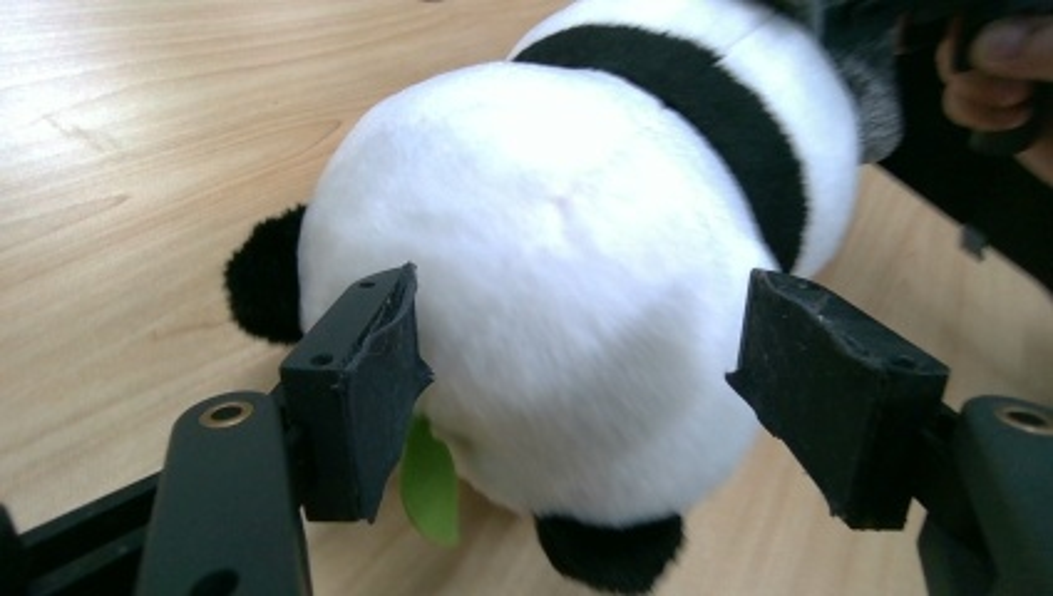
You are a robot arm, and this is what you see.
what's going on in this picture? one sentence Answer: a black and white plush panda is lying on a light wood surface between the dark jaws of a gripper, with part of someone's hand at the top right.
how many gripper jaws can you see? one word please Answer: two
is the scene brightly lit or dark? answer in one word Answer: bright
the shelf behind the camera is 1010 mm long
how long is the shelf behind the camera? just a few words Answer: 1010 mm
To pick up the green tag at pixel [430, 480], how wide is it across? Answer: 0.5 inches
